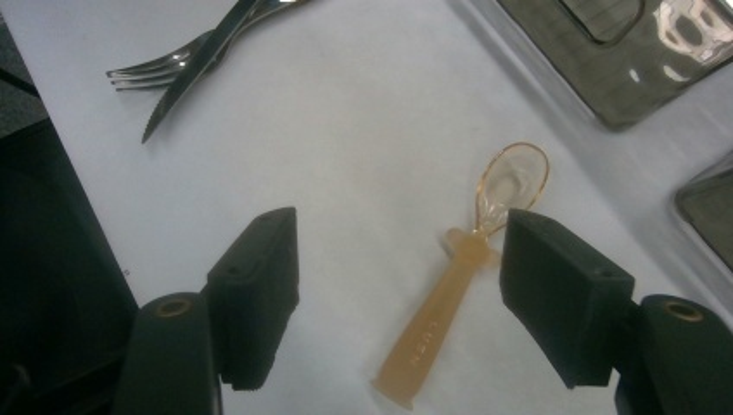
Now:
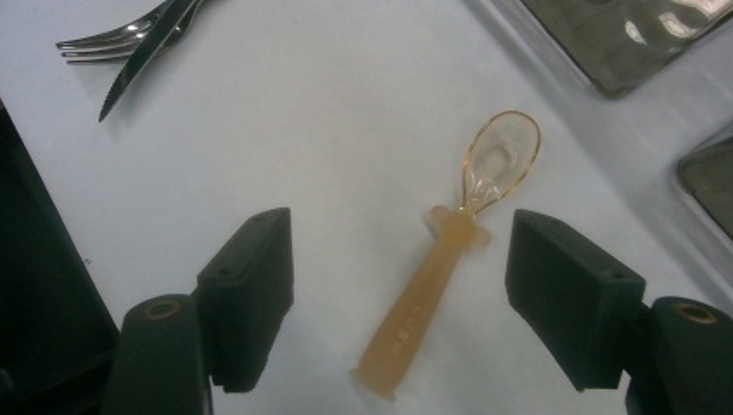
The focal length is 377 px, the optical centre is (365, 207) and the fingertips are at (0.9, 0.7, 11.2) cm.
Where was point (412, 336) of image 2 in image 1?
[428, 349]
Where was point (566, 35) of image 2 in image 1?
[572, 73]
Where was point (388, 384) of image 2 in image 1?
[406, 394]
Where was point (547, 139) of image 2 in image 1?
[554, 167]
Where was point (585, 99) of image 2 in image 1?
[590, 131]
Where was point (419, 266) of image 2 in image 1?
[435, 284]
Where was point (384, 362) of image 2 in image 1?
[402, 373]
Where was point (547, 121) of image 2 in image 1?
[555, 151]
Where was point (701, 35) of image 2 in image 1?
[695, 80]
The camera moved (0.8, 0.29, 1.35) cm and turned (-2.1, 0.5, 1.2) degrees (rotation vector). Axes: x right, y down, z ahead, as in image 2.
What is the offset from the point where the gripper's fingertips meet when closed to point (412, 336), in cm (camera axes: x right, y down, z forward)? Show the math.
Same point in image 1: (428, 349)
Lens distortion: small
Without the rotation = (428, 349) rotated by (2.1, -0.5, -1.2) degrees = (427, 332)
Disparity in x = 427 − 412 = 15 px
Pixels from centre = 427 − 365 = 62 px
Depth = (focal length × move right − pixels from centre × move ahead) / disparity = (377 × 0.8 − 62 × 1.35) / 15 = (301.6 − 83.7) / 15 = 217.9 / 15 = 14.5 cm
Right of the camera = (x − centre x) × depth / focal length = (412 − 365) × 14.5 / 377 = 1.8 cm
Down from the camera = (y − centre y) × depth / focal length = (336 − 207) × 14.5 / 377 = 5.0 cm
From the fingertips = (right, down, depth) − fingertips = (1.8, 5.0, 14.5) − (0.9, 0.7, 11.2) = (0.9, 4.3, 3.3) cm
Is that point where the fingertips would close? no
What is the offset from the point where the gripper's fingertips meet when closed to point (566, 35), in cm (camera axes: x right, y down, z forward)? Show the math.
Same point in image 1: (572, 73)
Lens distortion: small
Without the rotation = (572, 73) rotated by (2.1, -0.5, -1.2) degrees = (568, 54)
Disparity in y = 54 − 35 = 19 px
Pixels from centre = 54 − 207 = -153 px
Depth = (focal length × move down − pixels from centre × move ahead) / disparity = (377 × 0.29 − (-153) × 1.35) / 19 = (109.33 − (-206.55)) / 19 = 315.88 / 19 = 16.6 cm
Right of the camera = (x − centre x) × depth / focal length = (566 − 365) × 16.6 / 377 = 8.9 cm
Down from the camera = (y − centre y) × depth / focal length = (35 − 207) × 16.6 / 377 = -7.6 cm
From the fingertips = (right, down, depth) − fingertips = (8.9, -7.6, 16.6) − (0.9, 0.7, 11.2) = (8.0, -8.3, 5.4) cm
Is that point where the fingertips would close? no
